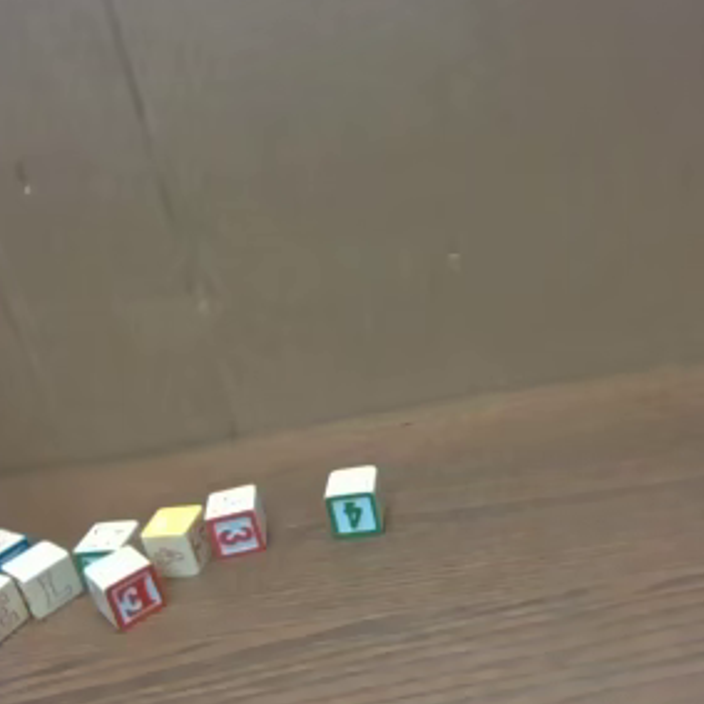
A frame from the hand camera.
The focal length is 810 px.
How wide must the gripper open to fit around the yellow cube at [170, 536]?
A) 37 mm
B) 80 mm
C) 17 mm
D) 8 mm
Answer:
A) 37 mm
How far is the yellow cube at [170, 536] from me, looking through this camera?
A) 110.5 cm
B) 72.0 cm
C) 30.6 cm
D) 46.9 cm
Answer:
D) 46.9 cm
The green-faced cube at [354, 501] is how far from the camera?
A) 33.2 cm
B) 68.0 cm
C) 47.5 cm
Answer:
C) 47.5 cm
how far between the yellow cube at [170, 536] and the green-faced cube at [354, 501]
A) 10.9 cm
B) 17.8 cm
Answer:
A) 10.9 cm
